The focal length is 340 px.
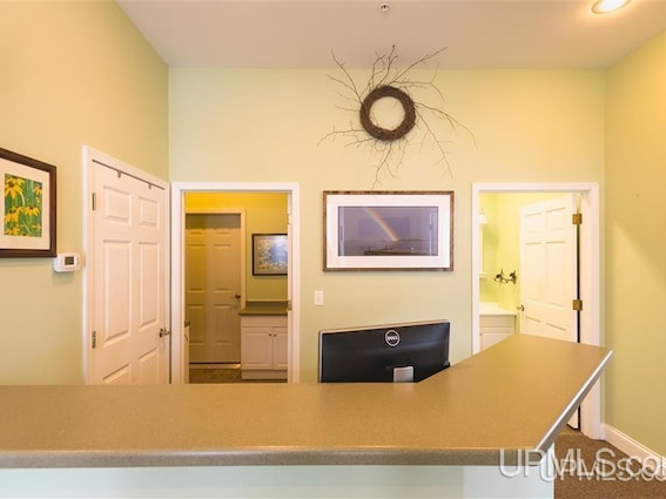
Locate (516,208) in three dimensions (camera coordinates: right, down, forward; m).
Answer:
(2.00, -0.45, 3.80)

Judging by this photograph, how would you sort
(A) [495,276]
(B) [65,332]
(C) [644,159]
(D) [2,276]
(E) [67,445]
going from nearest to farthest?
1. (E) [67,445]
2. (D) [2,276]
3. (B) [65,332]
4. (C) [644,159]
5. (A) [495,276]

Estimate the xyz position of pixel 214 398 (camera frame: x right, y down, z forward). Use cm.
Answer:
(-35, 44, 100)

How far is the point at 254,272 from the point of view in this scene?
177 inches

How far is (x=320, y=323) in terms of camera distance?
2.67 m

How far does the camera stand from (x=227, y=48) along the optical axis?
2361mm

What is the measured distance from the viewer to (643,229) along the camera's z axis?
2418mm

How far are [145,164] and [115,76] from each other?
541 millimetres

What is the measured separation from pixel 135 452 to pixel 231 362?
4.06m

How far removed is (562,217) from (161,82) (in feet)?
11.1

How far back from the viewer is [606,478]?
7.50 ft

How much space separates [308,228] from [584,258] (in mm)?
2218

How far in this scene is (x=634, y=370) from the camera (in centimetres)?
249

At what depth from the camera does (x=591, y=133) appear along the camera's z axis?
2.72 meters

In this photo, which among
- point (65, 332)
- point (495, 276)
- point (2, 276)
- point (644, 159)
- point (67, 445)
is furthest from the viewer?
point (495, 276)

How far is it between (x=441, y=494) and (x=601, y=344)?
259 centimetres

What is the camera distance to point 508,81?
2.70 m

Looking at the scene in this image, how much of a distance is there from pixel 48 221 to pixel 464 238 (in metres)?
2.57

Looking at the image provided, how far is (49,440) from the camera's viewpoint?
0.77m

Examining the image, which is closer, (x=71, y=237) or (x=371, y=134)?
(x=71, y=237)

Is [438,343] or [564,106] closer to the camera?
[438,343]

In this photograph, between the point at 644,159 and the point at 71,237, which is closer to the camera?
the point at 71,237

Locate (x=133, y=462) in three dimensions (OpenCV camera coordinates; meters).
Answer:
(-0.43, 0.46, 0.74)
